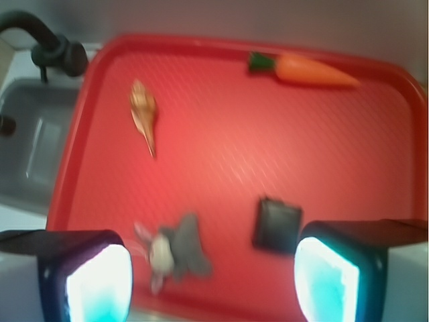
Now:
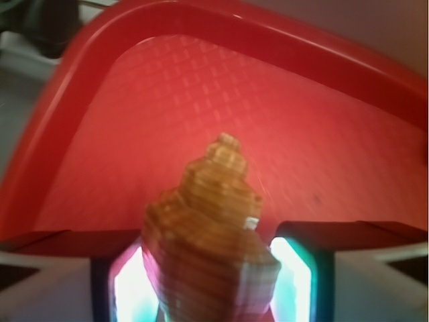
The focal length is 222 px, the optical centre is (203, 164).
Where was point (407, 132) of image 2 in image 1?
[243, 68]
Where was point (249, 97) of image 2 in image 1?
[167, 73]
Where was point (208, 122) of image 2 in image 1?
[151, 88]
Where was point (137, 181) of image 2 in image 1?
[126, 119]
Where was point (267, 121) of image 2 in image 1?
[176, 81]
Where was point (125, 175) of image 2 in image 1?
[121, 118]
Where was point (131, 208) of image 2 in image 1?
[125, 131]
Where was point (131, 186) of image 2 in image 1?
[124, 122]
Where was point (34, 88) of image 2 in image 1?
[70, 94]
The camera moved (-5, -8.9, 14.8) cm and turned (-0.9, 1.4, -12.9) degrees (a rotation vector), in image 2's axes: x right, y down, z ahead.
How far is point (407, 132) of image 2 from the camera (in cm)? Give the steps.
Same point in image 1: (243, 68)
Lens distortion: too large to triangulate
Estimated depth: about 11.6 cm
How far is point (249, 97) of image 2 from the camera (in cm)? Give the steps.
Same point in image 1: (167, 73)
Lens distortion: small
Without the rotation = (167, 73) rotated by (0.9, -1.4, 12.9) degrees = (183, 62)
Shift in x = 183 - 249 = -66 px
Pixels from centre = 183 - 203 = -20 px
Depth = (focal length * move right - pixels from centre * move ahead) / shift = (222 * (-5) - (-20) * 14.8) / (-66) = (-1110 - (-296)) / (-66) = -814 / (-66) = 12.3 cm
